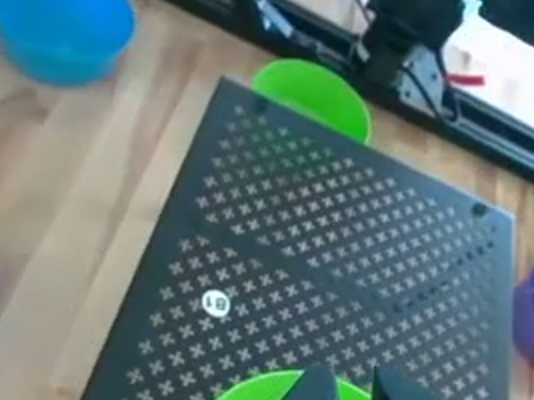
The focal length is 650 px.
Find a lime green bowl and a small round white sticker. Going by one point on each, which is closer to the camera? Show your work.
Lime green bowl: pixel (299, 83), depth ≈ 63.7 cm
Small round white sticker: pixel (215, 297), depth ≈ 34.2 cm
Depths: 34.2 < 63.7
Answer: small round white sticker
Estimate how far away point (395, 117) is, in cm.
72.2
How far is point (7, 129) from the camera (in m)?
0.52
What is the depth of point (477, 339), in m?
0.40
